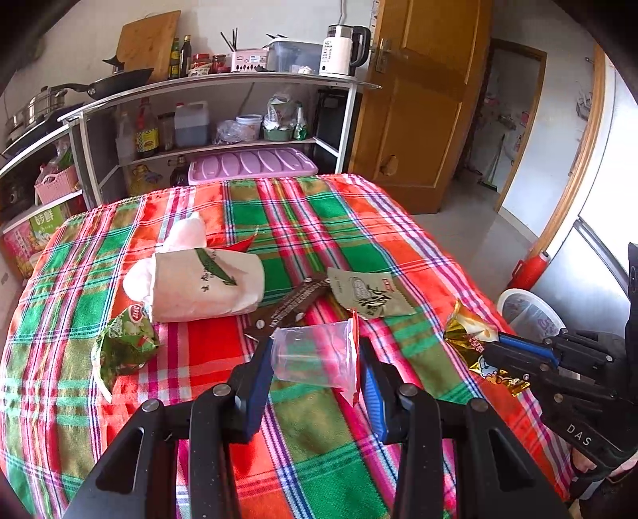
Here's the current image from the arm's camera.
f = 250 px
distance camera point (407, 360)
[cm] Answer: around 17.9 centimetres
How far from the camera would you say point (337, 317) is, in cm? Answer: around 20.1 centimetres
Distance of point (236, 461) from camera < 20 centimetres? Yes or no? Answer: yes
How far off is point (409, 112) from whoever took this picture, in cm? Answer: around 94.4 centimetres
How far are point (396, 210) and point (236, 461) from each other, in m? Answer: around 0.366 metres
